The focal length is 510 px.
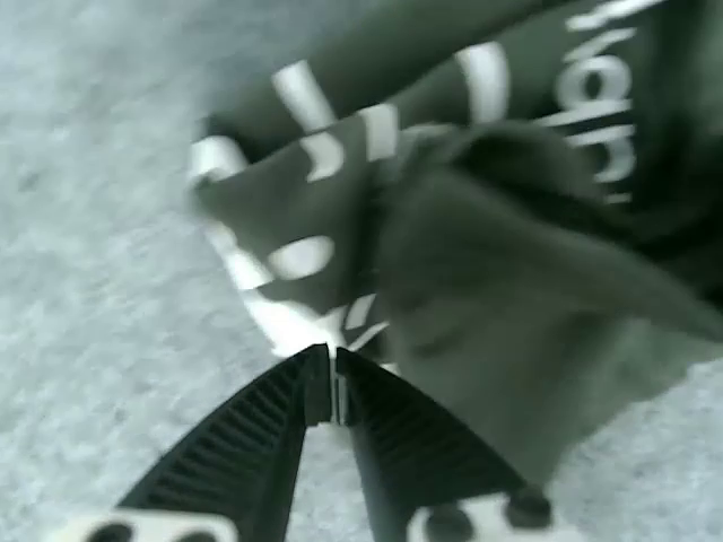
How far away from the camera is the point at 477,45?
0.12m

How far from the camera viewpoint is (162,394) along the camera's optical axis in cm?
17.2

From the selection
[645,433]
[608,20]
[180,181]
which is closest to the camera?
[608,20]

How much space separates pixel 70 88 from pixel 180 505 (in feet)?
0.35

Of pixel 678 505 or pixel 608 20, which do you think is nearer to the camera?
pixel 608 20

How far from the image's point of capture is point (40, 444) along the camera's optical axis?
0.589 ft

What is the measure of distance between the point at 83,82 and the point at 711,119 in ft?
0.53

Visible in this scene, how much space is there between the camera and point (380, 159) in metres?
0.13

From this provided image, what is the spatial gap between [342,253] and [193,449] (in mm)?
64

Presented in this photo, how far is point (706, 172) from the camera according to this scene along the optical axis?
0.460ft

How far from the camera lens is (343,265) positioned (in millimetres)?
139

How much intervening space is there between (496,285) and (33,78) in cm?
13.3

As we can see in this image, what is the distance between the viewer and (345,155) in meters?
0.13

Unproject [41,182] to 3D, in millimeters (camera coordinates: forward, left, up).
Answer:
(141, 88, 25)

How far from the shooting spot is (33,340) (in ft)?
0.53

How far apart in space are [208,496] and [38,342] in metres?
0.11

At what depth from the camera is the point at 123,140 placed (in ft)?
0.45

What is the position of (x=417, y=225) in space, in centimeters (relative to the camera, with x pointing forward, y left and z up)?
(13.2, -1.5, 1.2)

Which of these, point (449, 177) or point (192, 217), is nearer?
point (449, 177)

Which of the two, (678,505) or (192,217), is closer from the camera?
(192,217)

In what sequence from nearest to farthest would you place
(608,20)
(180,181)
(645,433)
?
(608,20)
(180,181)
(645,433)

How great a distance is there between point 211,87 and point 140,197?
0.122 feet

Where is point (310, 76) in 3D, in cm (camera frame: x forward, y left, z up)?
(12.9, 1.3, 4.9)
